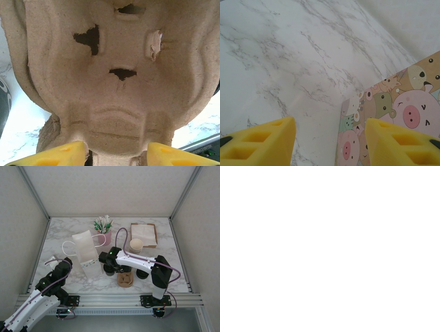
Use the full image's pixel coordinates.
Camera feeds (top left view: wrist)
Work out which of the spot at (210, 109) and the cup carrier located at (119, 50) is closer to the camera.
I'd say the cup carrier located at (119, 50).
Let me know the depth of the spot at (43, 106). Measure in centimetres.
Its depth is about 10.5 centimetres.
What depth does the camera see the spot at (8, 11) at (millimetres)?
Somewhere near 87 millimetres.
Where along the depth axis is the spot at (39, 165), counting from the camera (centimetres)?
About 6.9 centimetres from the camera.
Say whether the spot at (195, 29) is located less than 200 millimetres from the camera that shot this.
Yes
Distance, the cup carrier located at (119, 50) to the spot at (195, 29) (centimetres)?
Around 6.0 centimetres, point to point.
